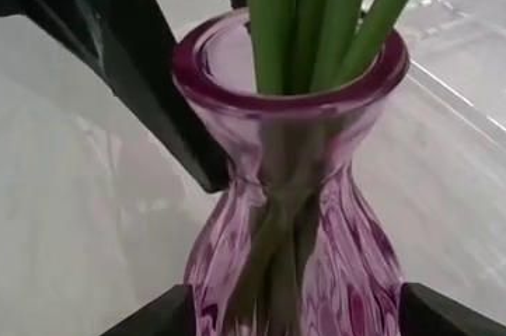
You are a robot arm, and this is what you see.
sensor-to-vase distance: 4 inches.
